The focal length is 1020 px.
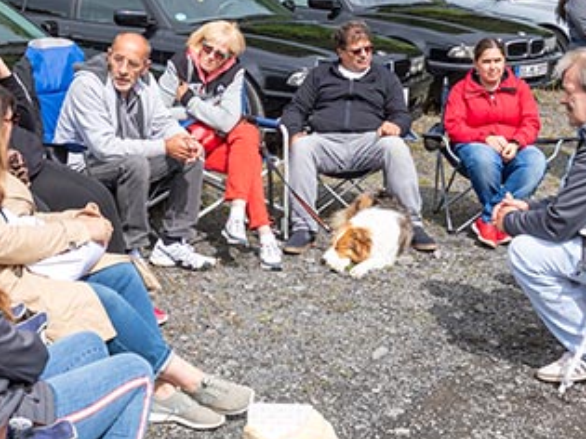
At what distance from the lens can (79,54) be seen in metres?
6.37

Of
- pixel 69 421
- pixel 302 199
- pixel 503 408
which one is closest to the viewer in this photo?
pixel 69 421

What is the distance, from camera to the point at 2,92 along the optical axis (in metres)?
3.66

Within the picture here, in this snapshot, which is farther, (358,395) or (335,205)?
(335,205)

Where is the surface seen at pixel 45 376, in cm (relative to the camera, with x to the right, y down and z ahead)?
(-78, 49, 319)

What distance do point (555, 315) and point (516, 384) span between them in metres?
0.34

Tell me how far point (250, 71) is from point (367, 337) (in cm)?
336

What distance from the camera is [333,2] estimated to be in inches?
382

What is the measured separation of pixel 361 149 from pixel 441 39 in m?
3.31

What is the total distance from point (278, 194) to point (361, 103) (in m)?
0.96

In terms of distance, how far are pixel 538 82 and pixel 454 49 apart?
1.33 metres

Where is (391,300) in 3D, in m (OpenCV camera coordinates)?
(0.51, 0.42, 5.31)

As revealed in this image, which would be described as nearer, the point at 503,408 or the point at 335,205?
the point at 503,408

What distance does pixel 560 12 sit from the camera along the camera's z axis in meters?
7.58

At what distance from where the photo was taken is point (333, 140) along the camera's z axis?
6265mm

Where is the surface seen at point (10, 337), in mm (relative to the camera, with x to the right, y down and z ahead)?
(-772, 322, 2783)

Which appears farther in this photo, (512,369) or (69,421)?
(512,369)

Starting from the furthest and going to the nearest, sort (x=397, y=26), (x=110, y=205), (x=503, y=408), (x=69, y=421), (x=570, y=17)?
(x=397, y=26), (x=570, y=17), (x=110, y=205), (x=503, y=408), (x=69, y=421)

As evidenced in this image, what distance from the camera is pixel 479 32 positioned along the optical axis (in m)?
9.38

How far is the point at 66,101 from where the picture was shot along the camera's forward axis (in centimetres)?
560

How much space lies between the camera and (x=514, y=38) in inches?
376

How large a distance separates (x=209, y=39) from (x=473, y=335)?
2413 millimetres

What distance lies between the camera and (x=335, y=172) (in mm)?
6286
